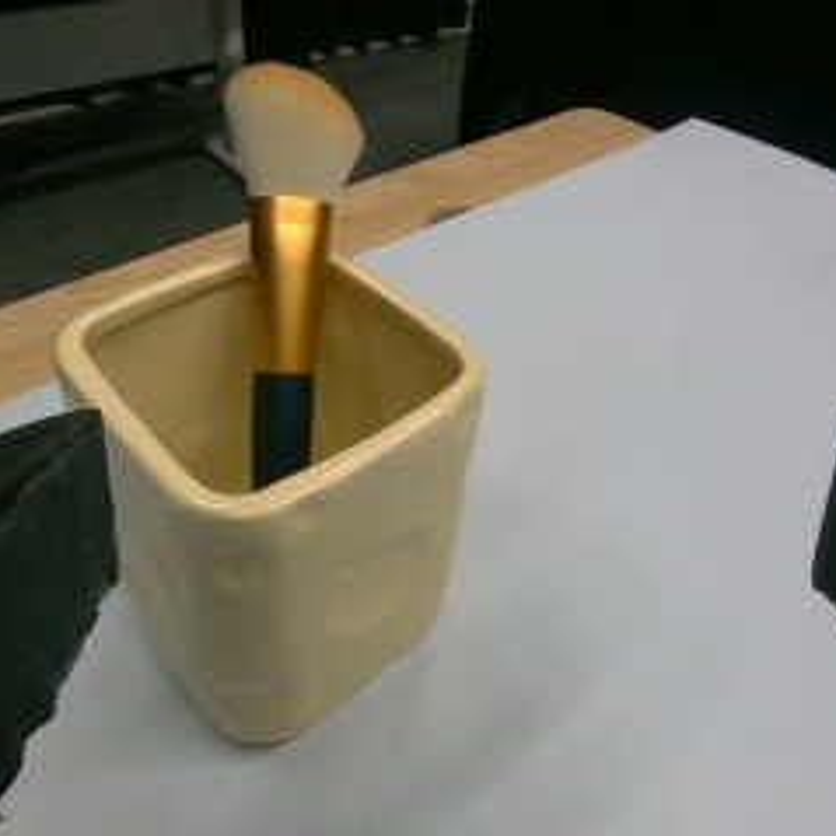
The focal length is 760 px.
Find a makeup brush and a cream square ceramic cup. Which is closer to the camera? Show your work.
Makeup brush: at (295, 124), depth ≈ 18.7 cm
Cream square ceramic cup: at (285, 578), depth ≈ 16.2 cm
Compare the depths: 16.2 < 18.7
Closer to the camera: cream square ceramic cup
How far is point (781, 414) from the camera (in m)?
0.348
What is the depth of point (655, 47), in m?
1.246
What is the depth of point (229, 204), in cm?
172.1
